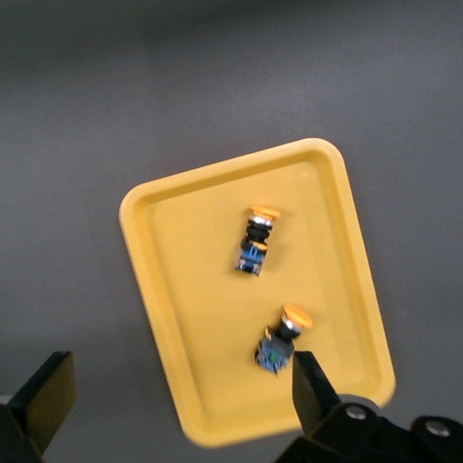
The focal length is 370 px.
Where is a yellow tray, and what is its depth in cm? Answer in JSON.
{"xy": [183, 221], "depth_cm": 46.4}
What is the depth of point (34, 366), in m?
0.495
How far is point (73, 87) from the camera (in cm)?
45.6
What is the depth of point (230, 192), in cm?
45.8
